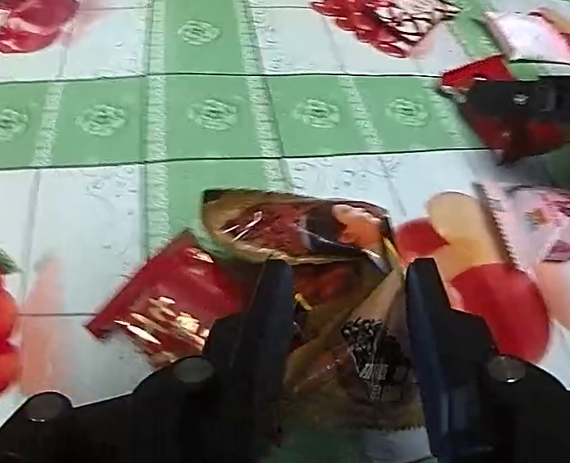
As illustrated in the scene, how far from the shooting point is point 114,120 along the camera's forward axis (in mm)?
216

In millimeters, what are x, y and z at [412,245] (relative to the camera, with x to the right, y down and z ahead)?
(51, 6, 200)

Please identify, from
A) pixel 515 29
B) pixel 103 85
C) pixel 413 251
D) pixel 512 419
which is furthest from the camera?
pixel 515 29

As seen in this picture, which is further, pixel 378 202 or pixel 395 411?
pixel 378 202

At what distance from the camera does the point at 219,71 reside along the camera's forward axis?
0.808 ft

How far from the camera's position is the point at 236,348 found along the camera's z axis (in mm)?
91

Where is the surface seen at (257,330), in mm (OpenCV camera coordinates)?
(-5, 19, 95)

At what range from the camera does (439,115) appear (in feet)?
0.831

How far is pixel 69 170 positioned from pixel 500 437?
185 mm

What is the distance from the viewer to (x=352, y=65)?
0.266m

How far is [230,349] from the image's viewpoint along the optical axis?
0.300 ft

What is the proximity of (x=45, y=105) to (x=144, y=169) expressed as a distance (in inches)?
2.56

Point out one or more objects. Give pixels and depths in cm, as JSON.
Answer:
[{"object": "pink printed packet", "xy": [560, 223], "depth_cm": 18.7}, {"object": "small red packet", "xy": [163, 303], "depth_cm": 14.9}]

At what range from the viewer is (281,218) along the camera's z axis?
0.141m

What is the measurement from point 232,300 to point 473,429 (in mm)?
92

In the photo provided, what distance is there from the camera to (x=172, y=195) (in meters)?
0.198

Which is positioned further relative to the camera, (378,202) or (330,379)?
(378,202)
